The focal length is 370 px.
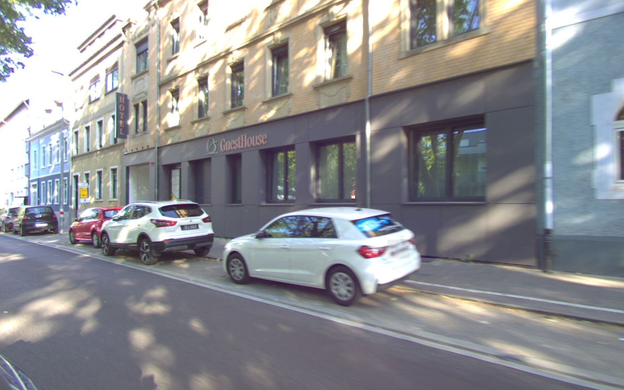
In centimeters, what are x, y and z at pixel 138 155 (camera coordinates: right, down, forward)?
(-942, -212, 2019)

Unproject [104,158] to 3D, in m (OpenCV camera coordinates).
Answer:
(-13.49, -2.32, 24.14)

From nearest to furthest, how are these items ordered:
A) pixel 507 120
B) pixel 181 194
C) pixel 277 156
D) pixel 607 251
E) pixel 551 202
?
1. pixel 607 251
2. pixel 551 202
3. pixel 507 120
4. pixel 277 156
5. pixel 181 194

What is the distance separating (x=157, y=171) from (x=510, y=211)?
16.4 m

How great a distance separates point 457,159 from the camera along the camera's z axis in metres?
9.54

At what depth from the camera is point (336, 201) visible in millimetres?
11718

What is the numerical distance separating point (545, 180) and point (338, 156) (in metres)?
5.75

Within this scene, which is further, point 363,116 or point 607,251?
point 363,116

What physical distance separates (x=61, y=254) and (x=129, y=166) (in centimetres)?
1060

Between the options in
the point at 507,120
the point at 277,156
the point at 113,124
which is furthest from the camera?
the point at 113,124

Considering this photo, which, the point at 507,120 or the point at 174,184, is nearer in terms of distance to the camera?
the point at 507,120

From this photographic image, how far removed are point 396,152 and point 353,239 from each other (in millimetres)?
4826

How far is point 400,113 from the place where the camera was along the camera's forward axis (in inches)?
382

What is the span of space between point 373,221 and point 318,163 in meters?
6.71

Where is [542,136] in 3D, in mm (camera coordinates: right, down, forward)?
(4780, -1176, 7686)

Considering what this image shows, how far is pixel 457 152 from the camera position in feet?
31.3

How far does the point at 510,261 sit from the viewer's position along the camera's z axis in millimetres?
7864

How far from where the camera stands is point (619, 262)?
6764mm

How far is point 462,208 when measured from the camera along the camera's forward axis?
8.57 metres

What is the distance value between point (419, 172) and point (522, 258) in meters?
3.47

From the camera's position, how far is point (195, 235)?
9662mm

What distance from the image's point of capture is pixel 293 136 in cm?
1248

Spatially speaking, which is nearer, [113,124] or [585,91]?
[585,91]
